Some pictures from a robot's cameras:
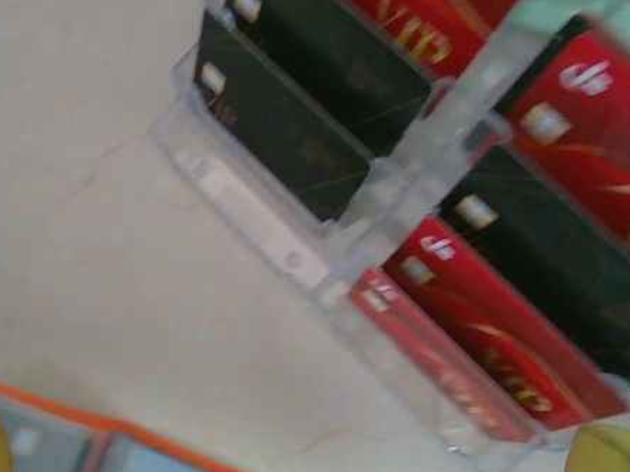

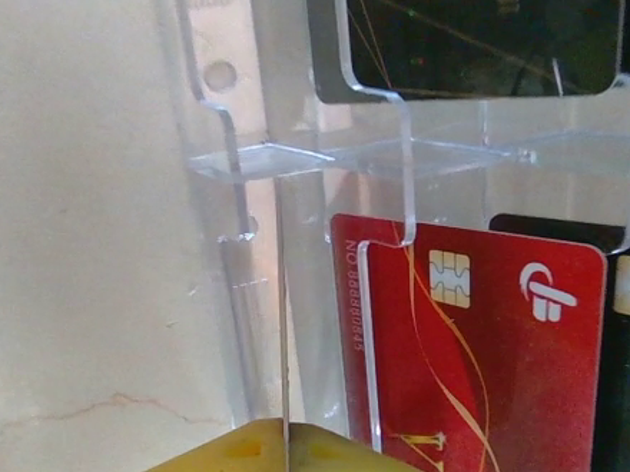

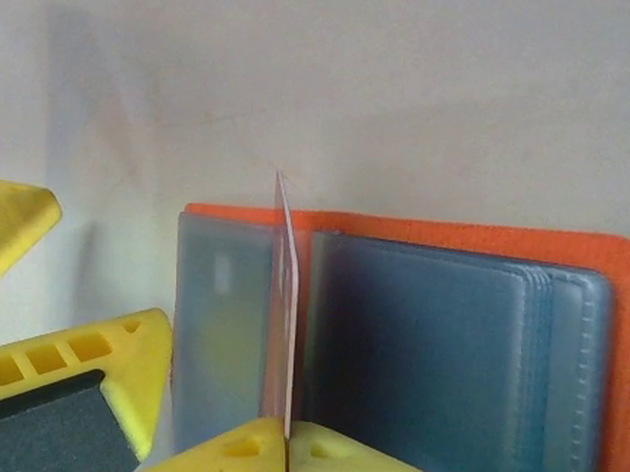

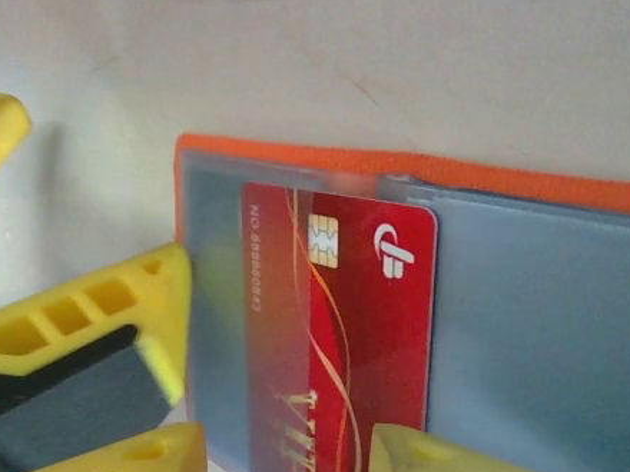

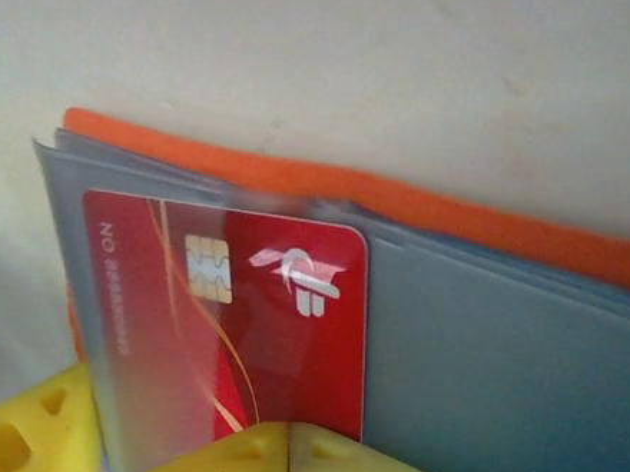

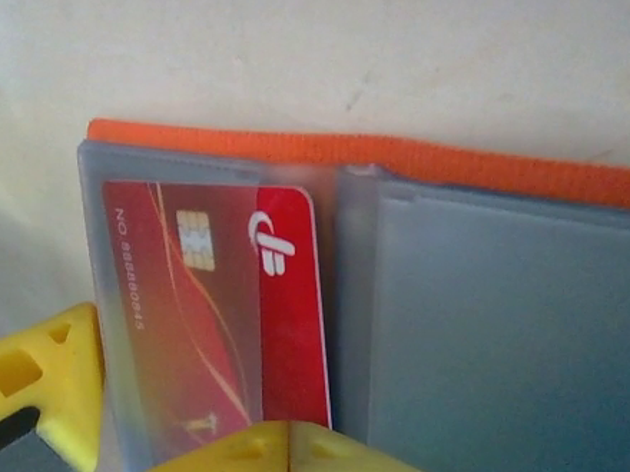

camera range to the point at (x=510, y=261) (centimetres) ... 7.9
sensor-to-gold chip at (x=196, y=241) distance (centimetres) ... 10.6
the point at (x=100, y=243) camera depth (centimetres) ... 12.5
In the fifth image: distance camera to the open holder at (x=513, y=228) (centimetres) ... 7.2
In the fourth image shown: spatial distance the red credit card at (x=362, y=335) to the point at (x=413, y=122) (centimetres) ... 4.7
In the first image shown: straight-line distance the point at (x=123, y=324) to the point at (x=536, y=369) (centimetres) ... 17.7
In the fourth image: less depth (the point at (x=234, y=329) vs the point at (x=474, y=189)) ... point at (x=474, y=189)
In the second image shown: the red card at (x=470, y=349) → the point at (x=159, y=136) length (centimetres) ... 8.2
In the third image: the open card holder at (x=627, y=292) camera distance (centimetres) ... 8.0
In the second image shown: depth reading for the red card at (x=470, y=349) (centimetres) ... 10.7
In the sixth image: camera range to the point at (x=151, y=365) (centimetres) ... 12.6
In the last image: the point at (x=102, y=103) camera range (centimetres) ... 12.4
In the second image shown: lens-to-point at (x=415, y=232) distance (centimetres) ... 10.8
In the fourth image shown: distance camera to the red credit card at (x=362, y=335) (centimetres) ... 12.6
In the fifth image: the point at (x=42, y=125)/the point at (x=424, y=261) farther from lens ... point at (x=42, y=125)
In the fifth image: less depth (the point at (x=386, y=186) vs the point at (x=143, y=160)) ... point at (x=386, y=186)
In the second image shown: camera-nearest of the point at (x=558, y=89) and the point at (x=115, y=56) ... point at (x=558, y=89)
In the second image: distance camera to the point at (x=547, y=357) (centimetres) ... 9.9
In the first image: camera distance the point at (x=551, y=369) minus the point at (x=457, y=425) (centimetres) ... -5.7
